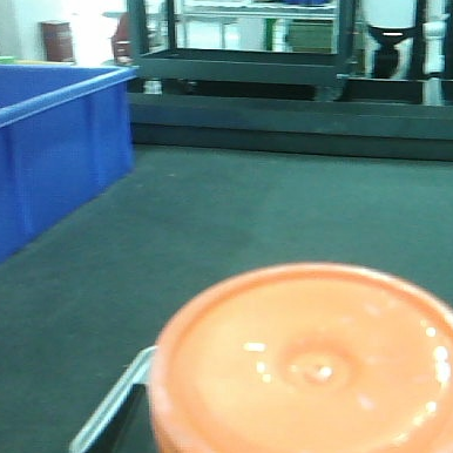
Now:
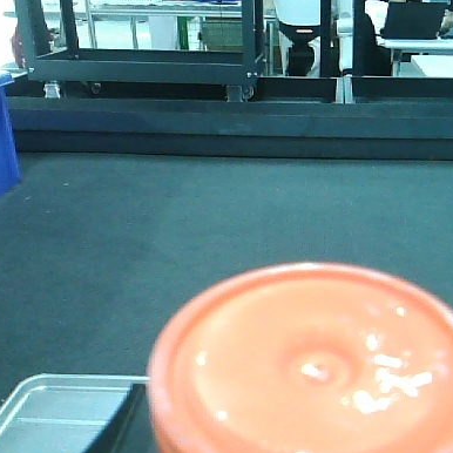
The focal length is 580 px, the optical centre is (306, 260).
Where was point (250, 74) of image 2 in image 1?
[340, 75]
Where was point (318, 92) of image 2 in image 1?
[405, 94]
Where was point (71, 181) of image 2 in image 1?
[175, 172]
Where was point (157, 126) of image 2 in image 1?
[256, 123]
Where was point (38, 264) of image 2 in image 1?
[151, 246]
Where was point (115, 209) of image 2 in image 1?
[217, 200]
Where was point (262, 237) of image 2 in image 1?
[357, 233]
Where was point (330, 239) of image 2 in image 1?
[424, 238]
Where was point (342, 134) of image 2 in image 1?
[435, 136]
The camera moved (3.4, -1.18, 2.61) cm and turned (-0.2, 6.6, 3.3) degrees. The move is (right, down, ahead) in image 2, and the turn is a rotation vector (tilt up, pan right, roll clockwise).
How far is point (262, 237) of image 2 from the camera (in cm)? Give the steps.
In image 1: (357, 233)
Lens distortion: small
Corrected for the turn = (357, 233) rotated by (0.2, -6.6, -3.3) degrees = (288, 230)
Parallax in x = 288 - 262 = 26 px
Pixels from centre = 288 - 306 = -18 px
Depth = (focal length * move right - pixels from centre * move ahead) / parallax = (580 * 3.4 - (-18) * 2.61) / 26 = (1972 - (-46.98)) / 26 = 2018.98 / 26 = 77.7 cm
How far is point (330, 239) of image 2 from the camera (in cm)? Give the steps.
In image 1: (424, 238)
Lens distortion: small
Corrected for the turn = (424, 238) rotated by (0.2, -6.6, -3.3) degrees = (354, 232)
Parallax in x = 354 - 330 = 24 px
Pixels from centre = 354 - 306 = 48 px
Depth = (focal length * move right - pixels from centre * move ahead) / parallax = (580 * 3.4 - 48 * 2.61) / 24 = (1972 - 125.28) / 24 = 1846.72 / 24 = 76.9 cm
